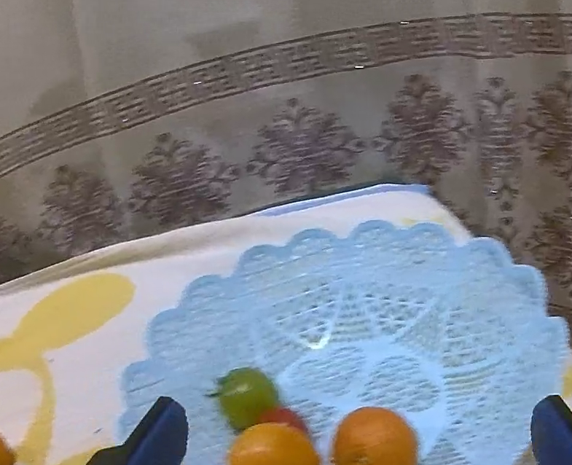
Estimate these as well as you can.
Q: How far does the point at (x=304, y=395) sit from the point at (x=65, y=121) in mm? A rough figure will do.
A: 462mm.
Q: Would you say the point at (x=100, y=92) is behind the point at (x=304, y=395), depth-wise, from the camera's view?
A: Yep.
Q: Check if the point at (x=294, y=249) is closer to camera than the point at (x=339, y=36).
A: Yep.
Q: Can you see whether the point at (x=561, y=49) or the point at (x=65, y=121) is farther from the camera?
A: The point at (x=65, y=121).
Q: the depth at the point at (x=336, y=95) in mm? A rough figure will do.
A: 514mm.
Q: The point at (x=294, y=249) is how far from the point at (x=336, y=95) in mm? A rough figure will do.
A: 282mm.
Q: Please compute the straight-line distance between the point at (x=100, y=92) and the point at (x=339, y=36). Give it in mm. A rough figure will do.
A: 288mm.
